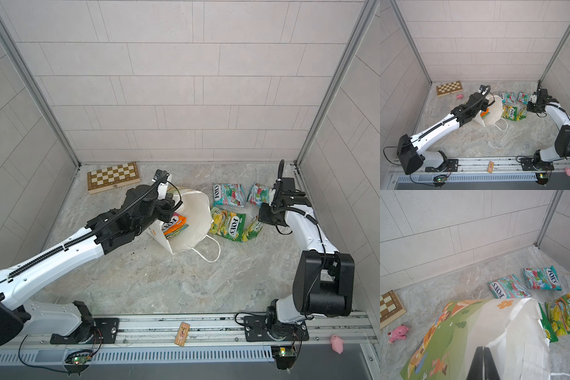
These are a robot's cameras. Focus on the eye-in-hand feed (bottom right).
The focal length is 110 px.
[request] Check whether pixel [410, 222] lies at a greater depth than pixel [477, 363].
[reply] yes
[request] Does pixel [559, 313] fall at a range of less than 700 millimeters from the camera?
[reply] yes
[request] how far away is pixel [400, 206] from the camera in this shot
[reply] about 368 millimeters
